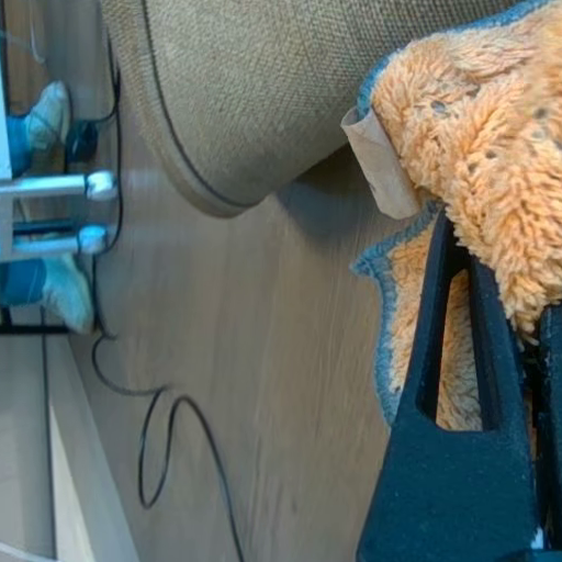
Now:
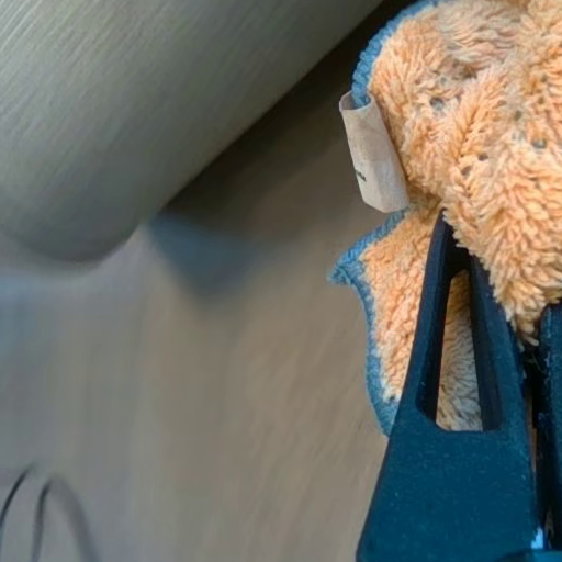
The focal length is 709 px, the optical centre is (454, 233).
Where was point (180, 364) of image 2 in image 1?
[303, 301]
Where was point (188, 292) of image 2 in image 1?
[312, 245]
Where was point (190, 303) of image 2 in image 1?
[314, 254]
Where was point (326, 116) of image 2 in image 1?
hidden
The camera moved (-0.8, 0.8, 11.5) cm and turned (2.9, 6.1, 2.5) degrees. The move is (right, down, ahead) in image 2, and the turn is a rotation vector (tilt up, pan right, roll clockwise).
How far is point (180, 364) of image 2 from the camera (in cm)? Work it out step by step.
Same point in image 1: (303, 301)
Lens distortion: small
Without the rotation = (303, 301) rotated by (-2.9, -6.1, -2.5) degrees = (225, 348)
Parallax in x = 225 - 180 = 45 px
Pixels from centre = 225 - 454 = -229 px
Depth = (focal length × move right - pixels from centre × move ahead) / parallax = (709 × (-0.8) - (-229) × 11.5) / 45 = (-567.2 - (-2633.5)) / 45 = 2066.3 / 45 = 45.9 cm
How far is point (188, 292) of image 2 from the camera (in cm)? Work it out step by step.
Same point in image 1: (312, 245)
Lens distortion: small
Without the rotation = (312, 245) rotated by (-2.9, -6.1, -2.5) degrees = (233, 290)
Parallax in x = 233 - 188 = 45 px
Pixels from centre = 233 - 454 = -221 px
Depth = (focal length × move right - pixels from centre × move ahead) / parallax = (709 × (-0.8) - (-221) × 11.5) / 45 = (-567.2 - (-2541.5)) / 45 = 1974.3 / 45 = 43.9 cm
